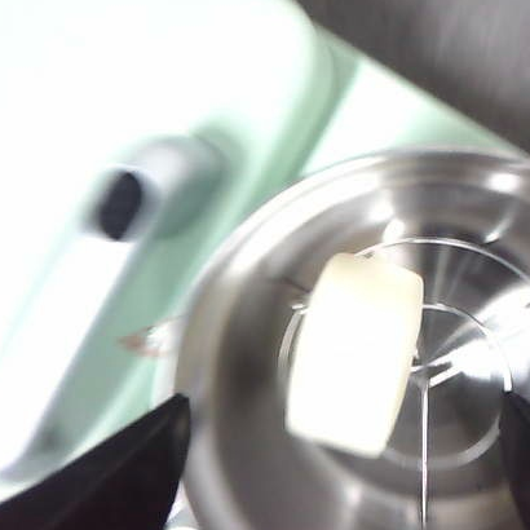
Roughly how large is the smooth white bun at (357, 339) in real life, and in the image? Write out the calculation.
Actual size: about 6.3 cm
Edges: (326, 445), (381, 258)
Apparent size = sqrt((381 - 326)^2 + (445 - 258)^2) = 195 px
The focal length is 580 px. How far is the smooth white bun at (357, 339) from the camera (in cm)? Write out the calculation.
Distance from the camera = focal length * actual size / apparent size = 580 * 6.3 / 195 = 18.7 cm
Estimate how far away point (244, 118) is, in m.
0.21
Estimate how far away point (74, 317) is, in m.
0.19
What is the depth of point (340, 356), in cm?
17.7
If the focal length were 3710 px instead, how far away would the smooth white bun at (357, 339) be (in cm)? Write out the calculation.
Distance from the camera = focal length * actual size / apparent size = 3710 * 6.3 / 195 = 119.9 cm
